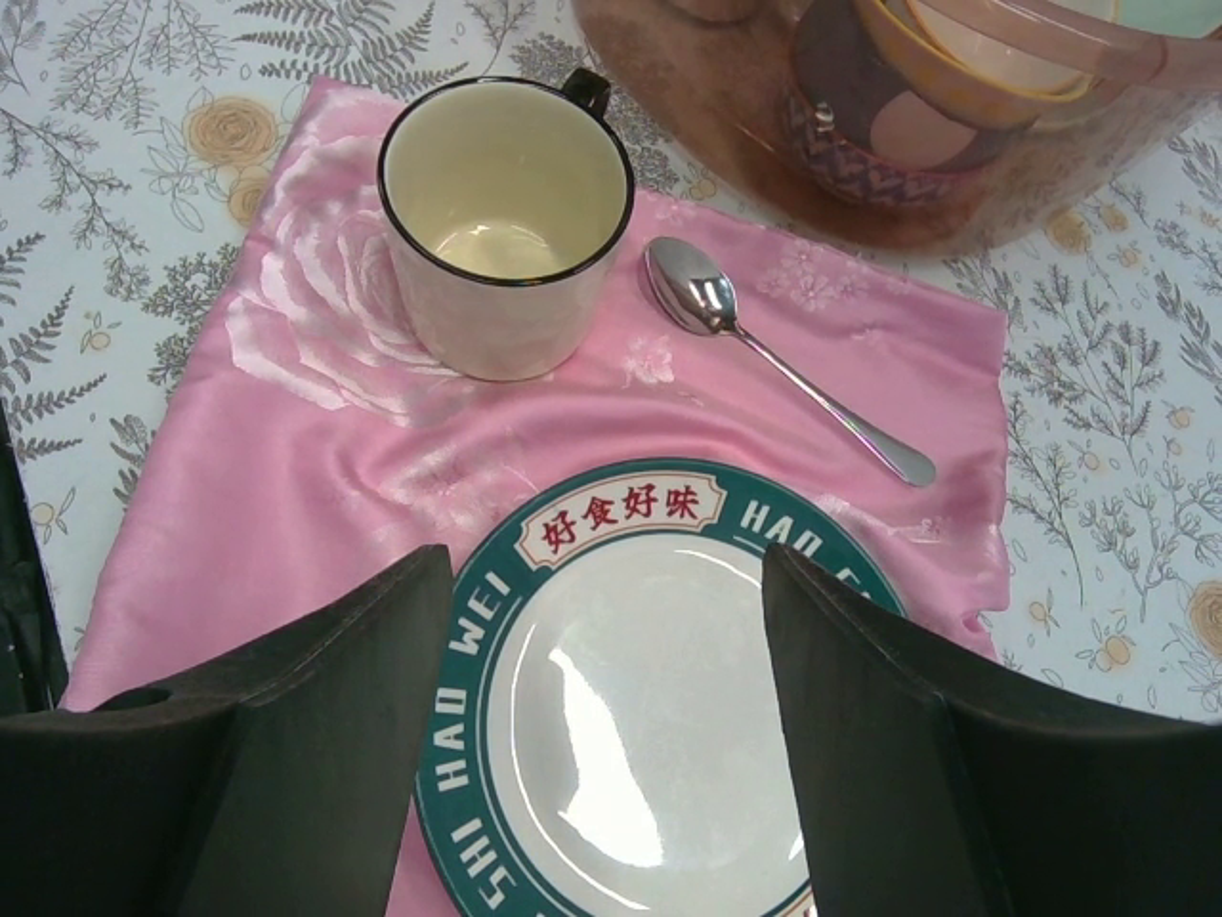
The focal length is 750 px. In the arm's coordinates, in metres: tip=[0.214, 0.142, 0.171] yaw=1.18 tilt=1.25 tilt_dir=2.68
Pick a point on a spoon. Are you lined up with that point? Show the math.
Spoon: pixel (783, 363)
Going straight down, the gripper lands at: (531, 654)
Gap right in the picture ~ 0.113 m
Gap up in the picture ~ 0.135 m
Picture right, in the arm's axes = (cos(yaw), sin(yaw)) = (cos(1.18), sin(1.18)) = (0.381, 0.925)
Picture up, in the arm's axes = (-sin(yaw), cos(yaw)) = (-0.925, 0.381)
Move = gap right * picture right + gap up * picture up = 0.113 * (0.381, 0.925) + 0.135 * (-0.925, 0.381) = (-0.082, 0.156) m
Target = tip + move = (0.214, 0.142) + (-0.082, 0.156) = (0.132, 0.298) m
Distance to move = sqrt((-0.082)**2 + 0.156**2) = 0.176 m
Lined up (within 0.02 m)? 0.176 >= 0.02, so no
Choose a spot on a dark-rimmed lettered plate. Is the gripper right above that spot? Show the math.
Dark-rimmed lettered plate: pixel (631, 554)
Going straight down, the gripper lands at: (531, 654)
Gap right in the picture ~ 0.038 m
Gap up in the picture ~ 0.039 m
Picture right, in the arm's axes = (cos(yaw), sin(yaw)) = (cos(1.18), sin(1.18)) = (0.381, 0.925)
Picture up, in the arm's axes = (-sin(yaw), cos(yaw)) = (-0.925, 0.381)
Move = gap right * picture right + gap up * picture up = 0.038 * (0.381, 0.925) + 0.039 * (-0.925, 0.381) = (-0.022, 0.050) m
Target = tip + move = (0.214, 0.142) + (-0.022, 0.050) = (0.192, 0.192) m
Distance to move = sqrt((-0.022)**2 + 0.050**2) = 0.055 m
Lined up (within 0.02 m)? 0.055 >= 0.02, so no
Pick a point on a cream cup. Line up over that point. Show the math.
Cream cup: pixel (506, 220)
Going straight down, the gripper lands at: (531, 654)
Gap right in the picture ~ -0.020 m
Gap up in the picture ~ 0.188 m
Picture right, in the arm's axes = (cos(yaw), sin(yaw)) = (cos(1.18), sin(1.18)) = (0.381, 0.925)
Picture up, in the arm's axes = (-sin(yaw), cos(yaw)) = (-0.925, 0.381)
Move = gap right * picture right + gap up * picture up = -0.020 * (0.381, 0.925) + 0.188 * (-0.925, 0.381) = (-0.182, 0.053) m
Target = tip + move = (0.214, 0.142) + (-0.182, 0.053) = (0.032, 0.195) m
Distance to move = sqrt((-0.182)**2 + 0.053**2) = 0.190 m
Lined up already (within 0.02 m)? 0.190 >= 0.02, so no
